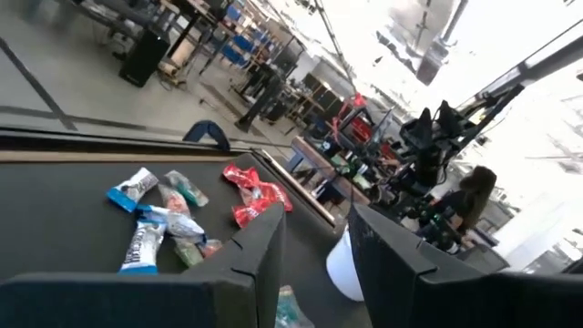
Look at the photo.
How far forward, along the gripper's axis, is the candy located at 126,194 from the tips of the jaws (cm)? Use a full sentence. Depth-wise, along the approach, the candy located at 126,194 lies in front of the fingers by 21.7 centimeters.
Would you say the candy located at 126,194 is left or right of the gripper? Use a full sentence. Compared with the jaws, the candy located at 126,194 is off to the left.
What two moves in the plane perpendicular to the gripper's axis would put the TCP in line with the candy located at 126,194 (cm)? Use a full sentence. The in-plane displacement from the gripper axis to the candy located at 126,194 amounts to 20.8 centimeters to the left and 9.4 centimeters down.
